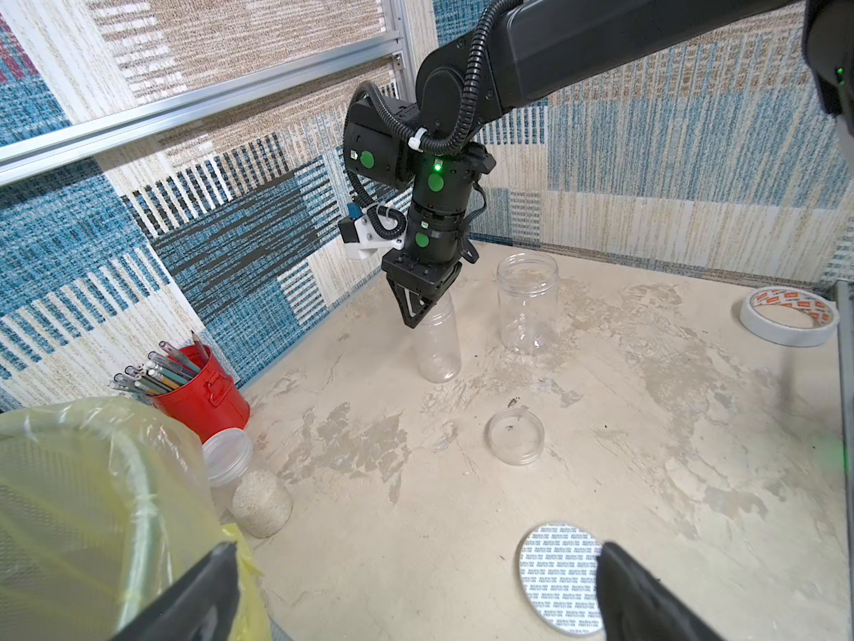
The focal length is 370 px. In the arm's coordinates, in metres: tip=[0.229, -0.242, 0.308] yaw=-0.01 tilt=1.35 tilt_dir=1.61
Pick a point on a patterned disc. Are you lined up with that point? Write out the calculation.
Patterned disc: at (550, 570)
Where the gripper would land if it went straight down: below the image
Offset right in the image ≈ 0.055 m
Offset up in the image ≈ 0.080 m
Image right, in the arm's axes = (cos(yaw), sin(yaw)) = (cos(-0.01), sin(-0.01)) = (1.000, -0.010)
Image up, in the arm's axes = (-sin(yaw), cos(yaw)) = (0.010, 1.000)
Move = offset right × image right + offset up × image up = 0.055 × (1.000, -0.010) + 0.080 × (0.010, 1.000) = (0.056, 0.079) m
New position = tip + move = (0.229, -0.242) + (0.056, 0.079) = (0.285, -0.163) m
Length of the move = √(0.056² + 0.079²) = 0.097 m
Lined up (within 0.02 m)? 0.097 ≥ 0.02, so no
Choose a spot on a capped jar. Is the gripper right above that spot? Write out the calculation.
Capped jar: at (248, 485)
Where the gripper would land if it went straight down: below the image
Offset right in the image ≈ -0.247 m
Offset up in the image ≈ 0.163 m
Image right, in the arm's axes = (cos(yaw), sin(yaw)) = (cos(-0.01), sin(-0.01)) = (1.000, -0.010)
Image up, in the arm's axes = (-sin(yaw), cos(yaw)) = (0.010, 1.000)
Move = offset right × image right + offset up × image up = -0.247 × (1.000, -0.010) + 0.163 × (0.010, 1.000) = (-0.245, 0.165) m
New position = tip + move = (0.229, -0.242) + (-0.245, 0.165) = (-0.016, -0.077) m
Length of the move = √((-0.245)² + 0.165²) = 0.295 m
Lined up (within 0.02 m)? 0.295 ≥ 0.02, so no
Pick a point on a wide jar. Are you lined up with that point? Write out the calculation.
Wide jar: at (527, 303)
Where the gripper would land if it went straight down: below the image
Offset right in the image ≈ 0.099 m
Offset up in the image ≈ 0.361 m
Image right, in the arm's axes = (cos(yaw), sin(yaw)) = (cos(-0.01), sin(-0.01)) = (1.000, -0.010)
Image up, in the arm's axes = (-sin(yaw), cos(yaw)) = (0.010, 1.000)
Move = offset right × image right + offset up × image up = 0.099 × (1.000, -0.010) + 0.361 × (0.010, 1.000) = (0.103, 0.360) m
New position = tip + move = (0.229, -0.242) + (0.103, 0.360) = (0.332, 0.118) m
Length of the move = √(0.103² + 0.360²) = 0.374 m
Lined up (within 0.02 m)? 0.374 ≥ 0.02, so no
